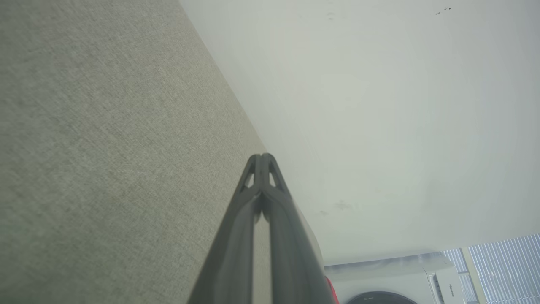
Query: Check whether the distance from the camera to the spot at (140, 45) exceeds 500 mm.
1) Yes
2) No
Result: 2
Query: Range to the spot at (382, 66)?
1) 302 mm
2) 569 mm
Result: 2
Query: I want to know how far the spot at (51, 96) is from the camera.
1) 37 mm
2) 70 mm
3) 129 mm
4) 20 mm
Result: 3
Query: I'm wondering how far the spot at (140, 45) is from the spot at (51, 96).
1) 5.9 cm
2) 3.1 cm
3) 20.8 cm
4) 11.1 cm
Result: 4
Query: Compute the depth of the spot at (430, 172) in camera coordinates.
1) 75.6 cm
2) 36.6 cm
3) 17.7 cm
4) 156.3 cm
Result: 1
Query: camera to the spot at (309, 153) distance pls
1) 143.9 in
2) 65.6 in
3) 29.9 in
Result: 3
